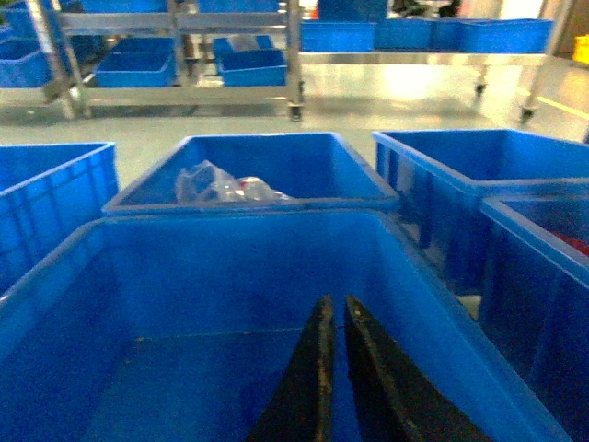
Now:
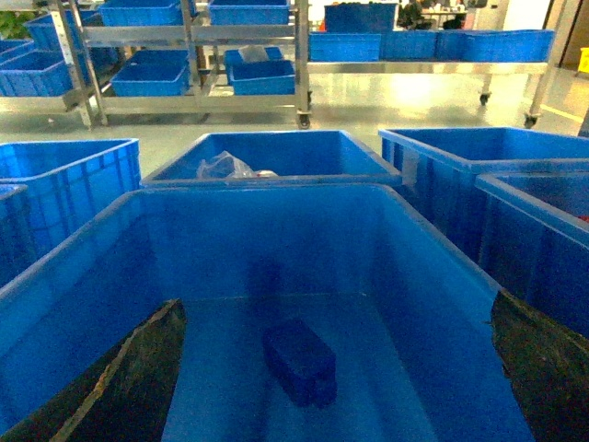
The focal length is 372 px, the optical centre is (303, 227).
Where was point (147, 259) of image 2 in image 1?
[113, 297]
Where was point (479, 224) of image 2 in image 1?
[483, 251]
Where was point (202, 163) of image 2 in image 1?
[183, 172]
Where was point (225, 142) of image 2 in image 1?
[208, 145]
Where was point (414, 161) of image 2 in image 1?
[411, 171]
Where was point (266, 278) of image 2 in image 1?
[248, 313]
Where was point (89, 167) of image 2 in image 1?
[55, 179]
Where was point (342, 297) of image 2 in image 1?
hidden
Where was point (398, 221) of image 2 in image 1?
[395, 262]
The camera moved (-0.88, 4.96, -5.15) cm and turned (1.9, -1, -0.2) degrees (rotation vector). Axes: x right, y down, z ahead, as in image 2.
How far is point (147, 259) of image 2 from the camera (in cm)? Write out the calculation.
Same point in image 1: (113, 297)
Lens distortion: small
Without the rotation = (113, 297) rotated by (-1.9, 1, 0.2) degrees = (120, 309)
Shift in y = 309 - 259 = 50 px
Pixels from centre = 309 - 227 = 82 px
Depth = (focal length × move down - pixels from centre × move ahead) / shift = (372 × 4.96 - 82 × (-5.15)) / 50 = (1845.12 - (-422.3)) / 50 = 2267.42 / 50 = 45.3 cm
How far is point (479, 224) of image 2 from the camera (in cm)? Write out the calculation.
Same point in image 1: (483, 251)
Lens distortion: small
Without the rotation = (483, 251) rotated by (-1.9, 1, 0.2) degrees = (491, 264)
Shift in y = 264 - 224 = 40 px
Pixels from centre = 264 - 227 = 37 px
Depth = (focal length × move down - pixels from centre × move ahead) / shift = (372 × 4.96 - 37 × (-5.15)) / 40 = (1845.12 - (-190.55)) / 40 = 2035.67 / 40 = 50.9 cm
